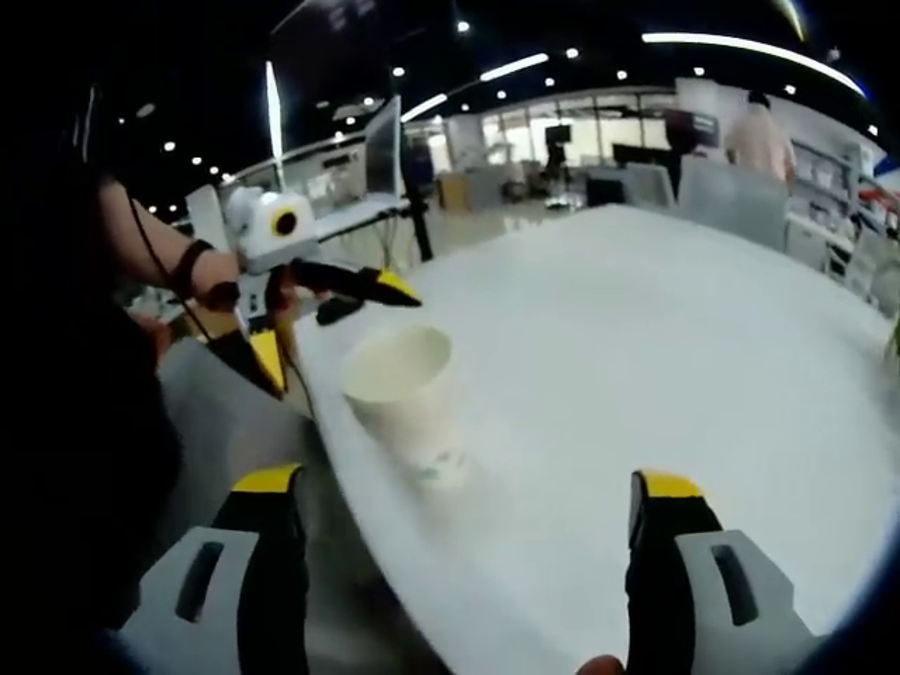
> What's the real length of the white paper cup, longest dimension?
around 0.098 m
